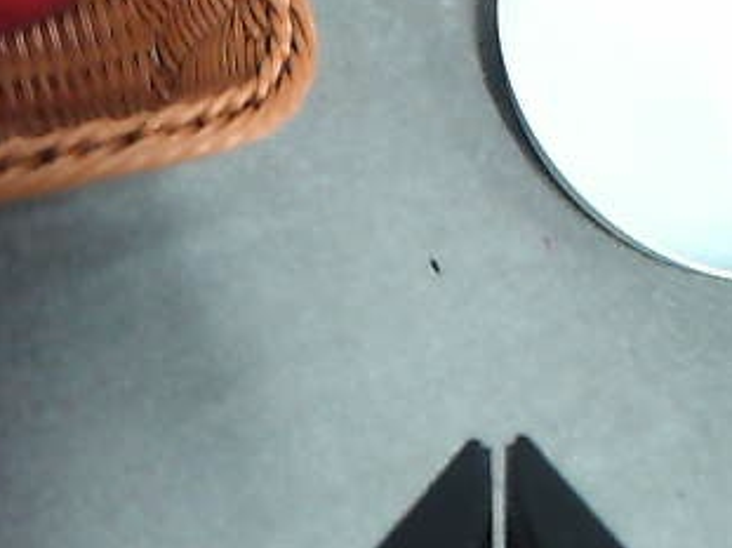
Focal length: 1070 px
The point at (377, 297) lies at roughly 356 mm from the camera.
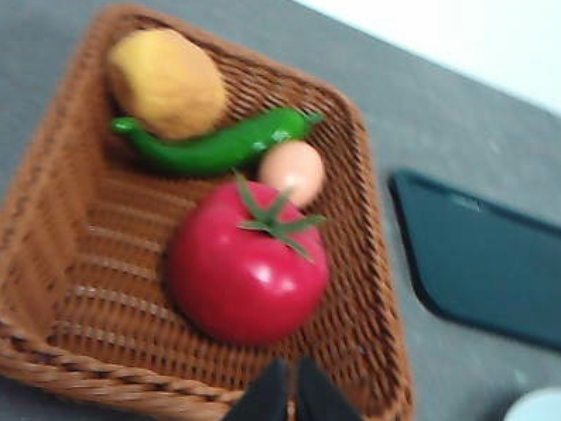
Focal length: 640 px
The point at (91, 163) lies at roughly 364 mm from the camera.
